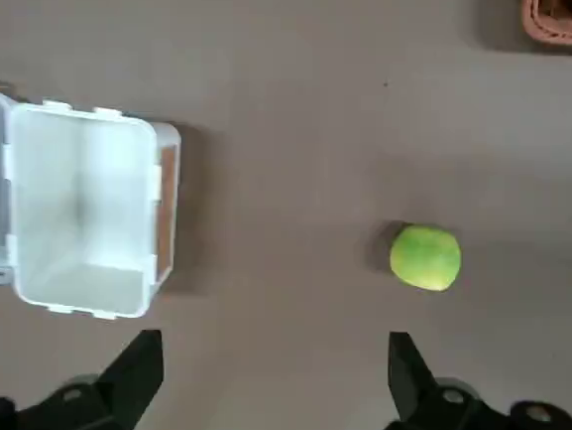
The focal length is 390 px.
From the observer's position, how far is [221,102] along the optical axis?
471 mm

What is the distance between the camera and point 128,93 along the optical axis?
18.69 inches

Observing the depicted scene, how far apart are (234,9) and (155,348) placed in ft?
1.383

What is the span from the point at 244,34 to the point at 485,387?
58.2 centimetres

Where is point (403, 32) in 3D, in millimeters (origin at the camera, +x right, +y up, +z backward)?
(138, 213, -441)

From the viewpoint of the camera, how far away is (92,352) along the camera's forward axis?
1.855 feet

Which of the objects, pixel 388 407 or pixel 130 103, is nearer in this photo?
pixel 130 103

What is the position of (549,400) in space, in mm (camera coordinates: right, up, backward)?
(385, -271, -547)

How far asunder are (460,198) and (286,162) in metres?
0.226

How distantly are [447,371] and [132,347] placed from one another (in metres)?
0.537

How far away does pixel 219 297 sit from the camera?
0.534m

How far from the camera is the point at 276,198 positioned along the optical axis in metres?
0.496

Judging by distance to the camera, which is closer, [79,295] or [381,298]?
[79,295]

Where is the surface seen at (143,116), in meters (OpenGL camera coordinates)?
(-0.177, 0.122, -0.480)

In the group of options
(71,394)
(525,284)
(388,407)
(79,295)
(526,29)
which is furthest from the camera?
(388,407)

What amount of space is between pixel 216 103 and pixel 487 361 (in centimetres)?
51.2

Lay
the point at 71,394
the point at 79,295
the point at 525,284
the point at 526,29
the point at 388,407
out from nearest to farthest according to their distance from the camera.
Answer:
the point at 71,394, the point at 526,29, the point at 79,295, the point at 525,284, the point at 388,407

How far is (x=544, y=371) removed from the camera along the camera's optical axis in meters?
0.537

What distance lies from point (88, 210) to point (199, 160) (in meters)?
0.164

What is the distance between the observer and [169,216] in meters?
0.470

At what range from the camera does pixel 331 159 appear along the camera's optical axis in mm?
481

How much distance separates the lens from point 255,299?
1.745 feet
